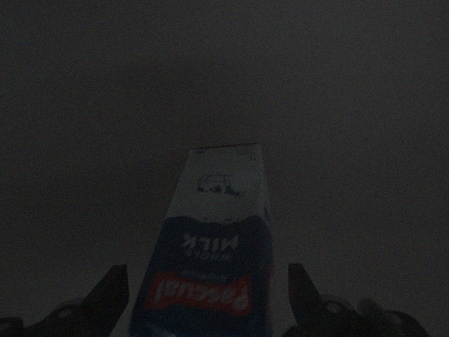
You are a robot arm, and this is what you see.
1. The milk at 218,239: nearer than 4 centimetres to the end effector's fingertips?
yes
